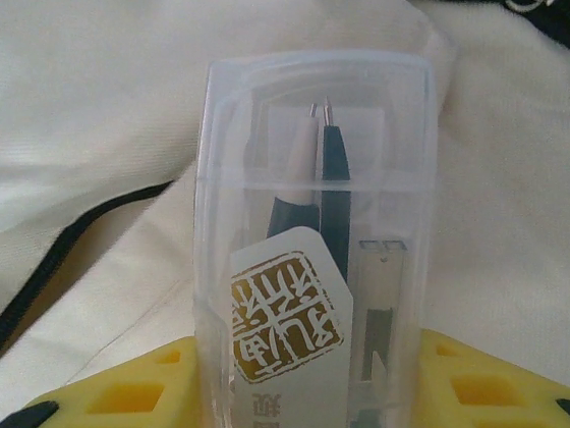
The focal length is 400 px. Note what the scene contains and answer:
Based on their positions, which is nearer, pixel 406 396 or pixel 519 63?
pixel 406 396

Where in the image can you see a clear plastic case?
(315, 165)

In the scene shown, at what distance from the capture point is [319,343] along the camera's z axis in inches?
2.83

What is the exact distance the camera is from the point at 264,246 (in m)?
0.071

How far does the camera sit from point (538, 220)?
13.6 cm

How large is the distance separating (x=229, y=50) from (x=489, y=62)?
10.8 cm

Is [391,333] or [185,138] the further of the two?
[185,138]

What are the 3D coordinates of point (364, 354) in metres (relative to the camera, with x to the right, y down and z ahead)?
(0.015, 0.027, 0.076)

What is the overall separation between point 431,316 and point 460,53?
10.1 cm

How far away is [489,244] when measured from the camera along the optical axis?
0.471ft

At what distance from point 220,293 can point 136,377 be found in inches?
0.82

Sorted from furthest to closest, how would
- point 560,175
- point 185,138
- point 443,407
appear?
point 185,138 → point 560,175 → point 443,407

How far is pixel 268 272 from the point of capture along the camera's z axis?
72 millimetres

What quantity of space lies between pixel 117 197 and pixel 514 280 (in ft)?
0.552

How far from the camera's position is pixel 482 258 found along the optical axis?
0.475 ft

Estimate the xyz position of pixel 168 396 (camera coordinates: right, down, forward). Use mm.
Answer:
(-19, 30, 67)

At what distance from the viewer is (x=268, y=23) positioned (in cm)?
17.4

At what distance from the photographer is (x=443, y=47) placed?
0.473 feet
